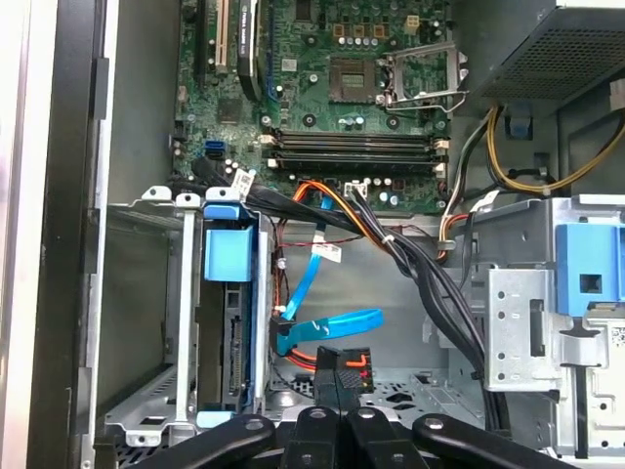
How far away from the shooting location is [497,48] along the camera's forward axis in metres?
0.273

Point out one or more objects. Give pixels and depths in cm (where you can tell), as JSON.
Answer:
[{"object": "disk", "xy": [235, 333], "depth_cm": 19.9}, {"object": "blue data cable", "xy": [327, 327]}, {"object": "black power connector", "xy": [347, 364]}]

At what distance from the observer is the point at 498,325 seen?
0.627ft

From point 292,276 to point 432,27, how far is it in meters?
0.259

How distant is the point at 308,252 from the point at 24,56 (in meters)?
0.332

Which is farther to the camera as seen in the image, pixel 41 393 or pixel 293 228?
pixel 293 228

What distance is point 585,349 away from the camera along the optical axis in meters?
0.186

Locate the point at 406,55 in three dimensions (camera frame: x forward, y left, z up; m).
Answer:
(0.342, -0.086, 0.163)

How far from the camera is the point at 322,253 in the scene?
0.953 feet

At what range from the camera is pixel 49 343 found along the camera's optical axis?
177 millimetres

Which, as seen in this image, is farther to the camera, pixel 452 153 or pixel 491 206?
pixel 452 153

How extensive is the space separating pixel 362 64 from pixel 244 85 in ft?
0.383

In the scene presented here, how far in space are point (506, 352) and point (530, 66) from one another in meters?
0.203

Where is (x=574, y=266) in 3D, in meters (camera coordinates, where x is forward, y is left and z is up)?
(0.185, -0.127, -0.013)

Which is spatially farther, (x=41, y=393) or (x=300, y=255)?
(x=300, y=255)

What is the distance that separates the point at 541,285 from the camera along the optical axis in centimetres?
19.3

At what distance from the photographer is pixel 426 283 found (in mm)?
248

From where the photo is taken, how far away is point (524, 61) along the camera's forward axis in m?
0.262
